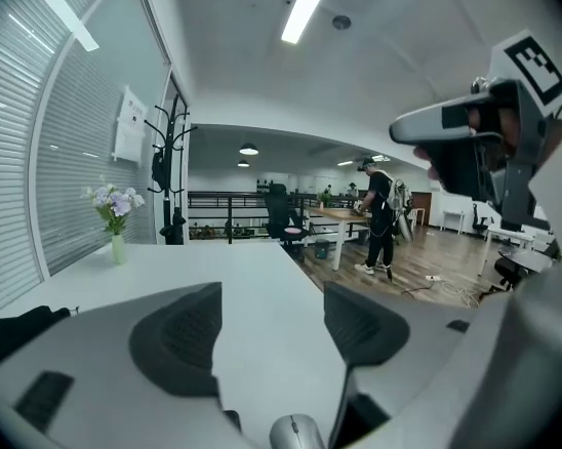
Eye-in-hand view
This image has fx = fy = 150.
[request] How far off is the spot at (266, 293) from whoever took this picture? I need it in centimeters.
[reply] 45 centimeters.
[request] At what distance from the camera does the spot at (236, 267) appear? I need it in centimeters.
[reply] 60 centimeters.
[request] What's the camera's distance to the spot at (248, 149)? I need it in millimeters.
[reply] 3720 millimeters.
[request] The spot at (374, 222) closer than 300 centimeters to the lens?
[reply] Yep.
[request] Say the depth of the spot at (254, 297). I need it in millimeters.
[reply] 430 millimeters.
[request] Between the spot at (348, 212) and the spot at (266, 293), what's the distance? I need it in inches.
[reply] 86 inches.
